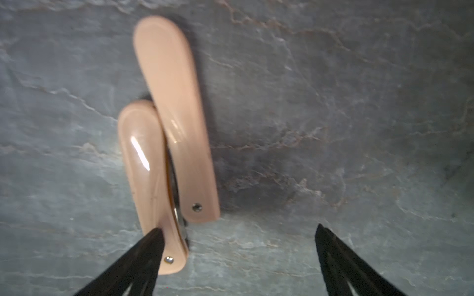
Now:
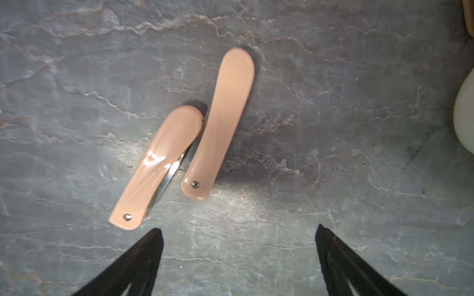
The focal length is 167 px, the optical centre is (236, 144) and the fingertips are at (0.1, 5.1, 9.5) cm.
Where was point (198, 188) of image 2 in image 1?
[201, 211]
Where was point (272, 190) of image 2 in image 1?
[287, 213]
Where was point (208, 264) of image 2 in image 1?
[209, 292]
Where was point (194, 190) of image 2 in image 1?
[196, 214]
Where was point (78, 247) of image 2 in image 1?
[51, 277]
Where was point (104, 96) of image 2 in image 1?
[77, 95]
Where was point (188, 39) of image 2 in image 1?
[193, 23]
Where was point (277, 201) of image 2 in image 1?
[292, 225]
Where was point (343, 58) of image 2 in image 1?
[386, 59]
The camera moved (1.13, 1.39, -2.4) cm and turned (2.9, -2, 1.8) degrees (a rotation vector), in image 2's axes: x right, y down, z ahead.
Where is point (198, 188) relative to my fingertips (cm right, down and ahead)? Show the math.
In image 1: (201, 211)
Lens distortion: small
Corrected for the turn = (201, 211) rotated by (-2.9, 2, -1.8) degrees = (209, 222)
Shift in y = 222 - 188 = 34 px
Pixels from centre = 222 - 144 = 78 px
Depth = (focal length * move down - pixels from centre * move ahead) / shift = (167 * 1.39 - 78 * (-2.4)) / 34 = (232.13 - (-187.2)) / 34 = 419.33 / 34 = 12.3 cm
Right of the camera ≈ -2.9 cm
Down from the camera ≈ 3.0 cm
From the fingertips = (right, down, depth) - fingertips = (-2.9, 3.0, 12.3) - (0.1, 5.1, 9.5) = (-3.0, -2.1, 2.8) cm
Between the fingers? no
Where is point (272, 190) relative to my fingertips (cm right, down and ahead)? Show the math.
In image 1: (287, 213)
Lens distortion: small
Corrected for the turn = (287, 213) rotated by (-2.9, 2, -1.8) degrees = (297, 222)
Shift in y = 222 - 190 = 32 px
Pixels from centre = 222 - 144 = 78 px
Depth = (focal length * move down - pixels from centre * move ahead) / shift = (167 * 1.39 - 78 * (-2.4)) / 32 = (232.13 - (-187.2)) / 32 = 419.33 / 32 = 13.1 cm
Right of the camera ≈ 2.8 cm
Down from the camera ≈ 3.3 cm
From the fingertips = (right, down, depth) - fingertips = (2.8, 3.3, 13.1) - (0.1, 5.1, 9.5) = (2.7, -1.8, 3.6) cm
Between the fingers? no
